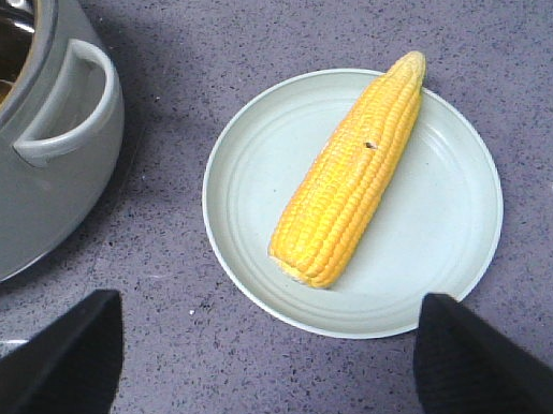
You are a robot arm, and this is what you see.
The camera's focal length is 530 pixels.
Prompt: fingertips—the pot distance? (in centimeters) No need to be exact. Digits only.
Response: 22

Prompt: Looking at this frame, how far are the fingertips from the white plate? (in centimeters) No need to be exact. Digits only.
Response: 26

